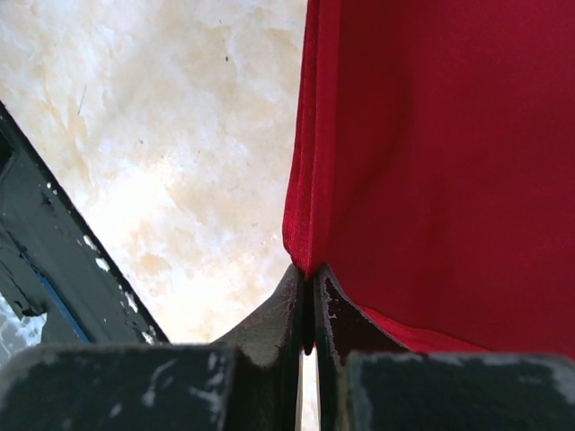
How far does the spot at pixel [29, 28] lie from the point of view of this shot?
about 247 millimeters
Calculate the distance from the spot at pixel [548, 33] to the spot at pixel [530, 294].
about 99 millimeters
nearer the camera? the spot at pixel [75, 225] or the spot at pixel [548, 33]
the spot at pixel [548, 33]
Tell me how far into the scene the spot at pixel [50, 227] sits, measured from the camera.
about 283 millimeters
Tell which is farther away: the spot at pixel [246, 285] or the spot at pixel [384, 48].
the spot at pixel [246, 285]
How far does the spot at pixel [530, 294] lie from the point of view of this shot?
about 150 millimeters
